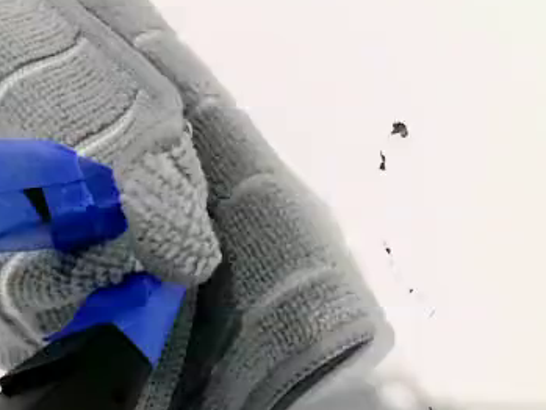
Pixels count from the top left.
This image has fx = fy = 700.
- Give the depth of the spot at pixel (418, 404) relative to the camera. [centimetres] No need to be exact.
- 17 cm
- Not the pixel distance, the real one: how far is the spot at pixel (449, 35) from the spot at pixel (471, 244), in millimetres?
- 46 mm
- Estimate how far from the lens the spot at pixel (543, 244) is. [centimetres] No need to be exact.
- 15 cm
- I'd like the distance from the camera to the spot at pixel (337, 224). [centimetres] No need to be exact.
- 17 cm
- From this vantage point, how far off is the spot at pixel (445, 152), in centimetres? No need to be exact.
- 16 cm
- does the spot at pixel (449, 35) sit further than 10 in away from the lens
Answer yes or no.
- no
